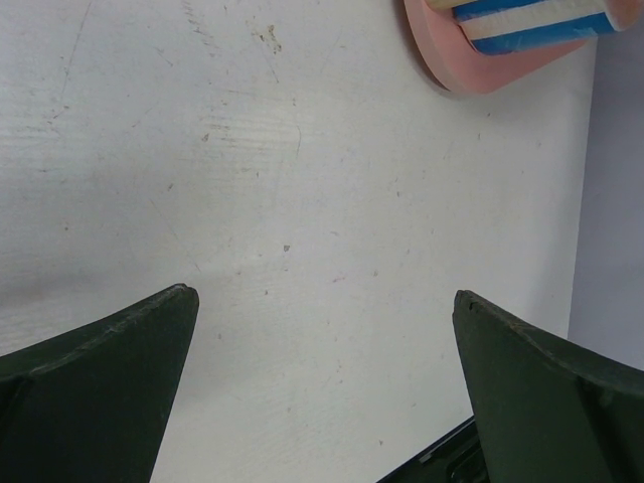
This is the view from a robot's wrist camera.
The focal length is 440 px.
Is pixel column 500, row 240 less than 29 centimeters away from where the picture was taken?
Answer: no
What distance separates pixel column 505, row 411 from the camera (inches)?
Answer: 4.0 inches from the camera.
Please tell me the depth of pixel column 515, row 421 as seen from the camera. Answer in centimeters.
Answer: Close to 9.5 centimeters.
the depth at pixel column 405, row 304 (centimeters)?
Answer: 38.0 centimeters, roughly.
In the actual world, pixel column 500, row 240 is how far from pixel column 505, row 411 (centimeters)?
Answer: They're about 42.2 centimeters apart.
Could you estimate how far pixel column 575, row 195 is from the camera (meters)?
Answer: The depth is 0.636 meters.
